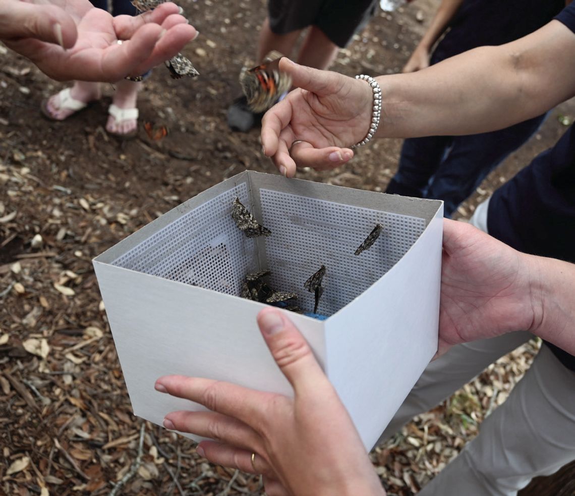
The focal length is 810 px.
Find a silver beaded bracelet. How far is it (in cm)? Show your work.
Pixel: (374, 110)
Edges: (366, 142), (373, 78)
Size in pixels = √((373 − 366)² + (142 − 78)²) = 64 px
Physical size ≈ 5.9 cm
Depth = focal length × physical size / size in pixels = 810 × 5.9 / 64 = 74.7 cm
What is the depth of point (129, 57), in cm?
61.9
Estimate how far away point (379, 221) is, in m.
0.661
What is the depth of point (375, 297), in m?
0.551
